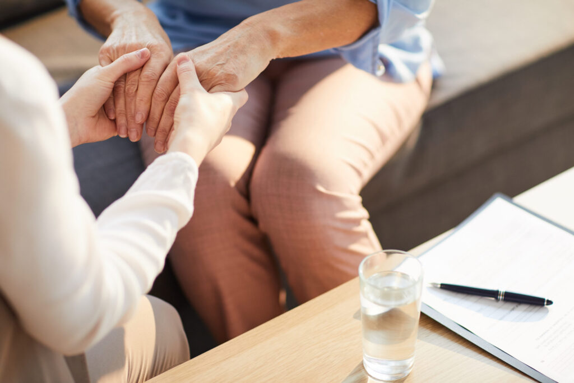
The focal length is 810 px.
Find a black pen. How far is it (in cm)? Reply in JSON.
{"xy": [494, 294], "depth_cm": 86.3}
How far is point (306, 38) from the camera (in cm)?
106.7
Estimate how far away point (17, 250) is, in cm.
65.7
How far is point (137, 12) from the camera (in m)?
1.138
